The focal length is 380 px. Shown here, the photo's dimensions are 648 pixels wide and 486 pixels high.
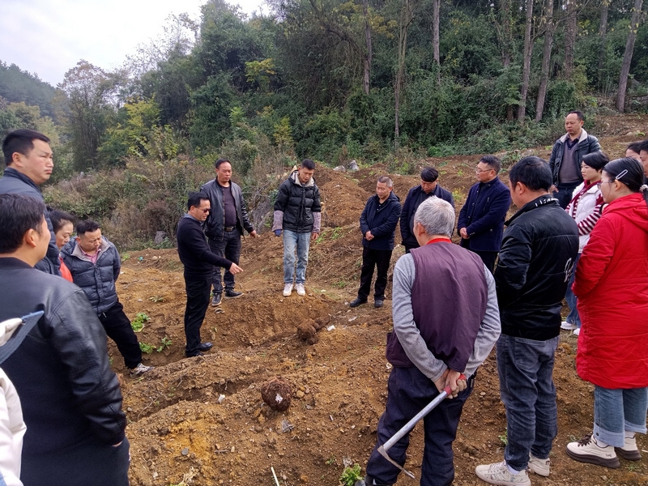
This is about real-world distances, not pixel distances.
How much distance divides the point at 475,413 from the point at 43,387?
114 inches

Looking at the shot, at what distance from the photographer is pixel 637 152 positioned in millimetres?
3439

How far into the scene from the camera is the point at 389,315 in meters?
4.98

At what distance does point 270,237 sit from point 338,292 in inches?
144

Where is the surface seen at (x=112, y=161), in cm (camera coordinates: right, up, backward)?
(-1414, 544, -2534)

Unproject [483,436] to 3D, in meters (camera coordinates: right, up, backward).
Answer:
(1.20, -1.45, -2.86)

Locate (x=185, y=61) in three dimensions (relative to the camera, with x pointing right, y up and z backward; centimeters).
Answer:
(-942, 1228, -2575)

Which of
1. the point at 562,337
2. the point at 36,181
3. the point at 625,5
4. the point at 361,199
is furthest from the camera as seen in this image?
the point at 625,5

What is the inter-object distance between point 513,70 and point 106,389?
1851 cm

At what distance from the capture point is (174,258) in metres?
9.72

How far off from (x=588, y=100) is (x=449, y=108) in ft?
17.5

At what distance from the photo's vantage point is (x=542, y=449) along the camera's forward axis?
2473 mm

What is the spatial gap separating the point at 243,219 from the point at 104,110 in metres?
28.3

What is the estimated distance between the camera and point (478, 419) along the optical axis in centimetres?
299

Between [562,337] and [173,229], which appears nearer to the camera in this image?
[562,337]

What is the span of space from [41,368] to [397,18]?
23.0 m

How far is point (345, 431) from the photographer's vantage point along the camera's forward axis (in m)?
2.86

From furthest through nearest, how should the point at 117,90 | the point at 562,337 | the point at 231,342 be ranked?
the point at 117,90 → the point at 231,342 → the point at 562,337

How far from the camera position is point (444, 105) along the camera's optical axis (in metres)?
17.3

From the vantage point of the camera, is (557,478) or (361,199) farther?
(361,199)

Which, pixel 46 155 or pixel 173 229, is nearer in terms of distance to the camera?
pixel 46 155

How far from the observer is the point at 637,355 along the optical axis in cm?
237

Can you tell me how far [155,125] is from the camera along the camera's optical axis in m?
24.2
